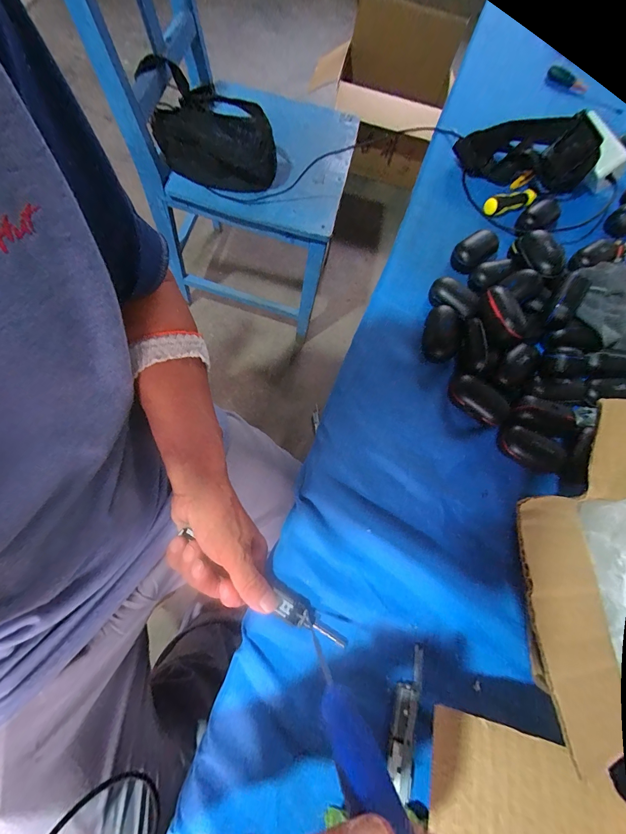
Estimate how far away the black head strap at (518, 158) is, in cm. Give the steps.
Opposite edges: (455, 158), (601, 139)
Physical size ≈ 22.3 cm
Size in the image = √((601 - 455)² + (158 - 139)²) = 147 px
Focal length ≈ 330 px
Depth = focal length · physical size / size in the image = 330 · 22.3 / 147 = 50.1 cm
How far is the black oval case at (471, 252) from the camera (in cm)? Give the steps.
Opposite edges: (451, 266), (496, 235)
Physical size ≈ 7.2 cm
Size in the image = √((496 - 451)² + (266 - 235)²) = 55 px
Depth = focal length · physical size / size in the image = 330 · 7.2 / 55 = 43.2 cm
